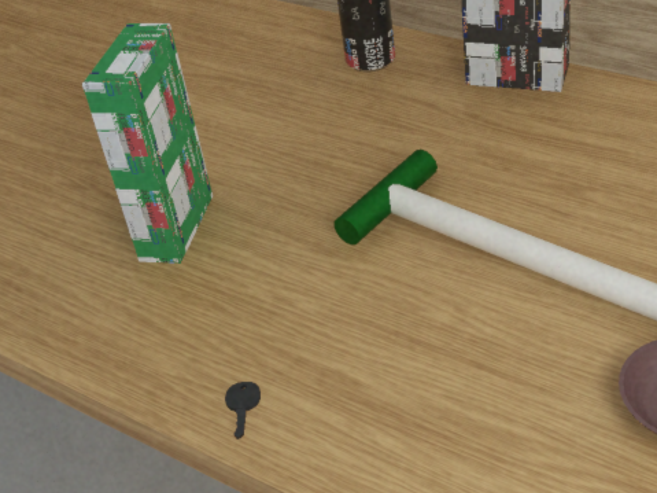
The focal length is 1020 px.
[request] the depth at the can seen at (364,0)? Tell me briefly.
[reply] Around 98.4 centimeters.
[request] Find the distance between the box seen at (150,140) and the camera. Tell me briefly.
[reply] That's 77.5 centimeters.
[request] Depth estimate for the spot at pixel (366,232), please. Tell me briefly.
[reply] Close to 82.9 centimeters.
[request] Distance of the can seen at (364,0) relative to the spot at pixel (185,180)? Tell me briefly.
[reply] Around 27.6 centimeters, point to point.
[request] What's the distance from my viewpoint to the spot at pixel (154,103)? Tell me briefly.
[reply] Looks like 77.8 centimeters.
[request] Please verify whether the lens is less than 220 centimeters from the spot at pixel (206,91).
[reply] Yes.
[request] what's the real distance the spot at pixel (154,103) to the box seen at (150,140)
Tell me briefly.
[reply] ~2.9 centimeters
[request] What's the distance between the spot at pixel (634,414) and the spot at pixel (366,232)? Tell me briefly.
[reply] Approximately 27.6 centimeters.
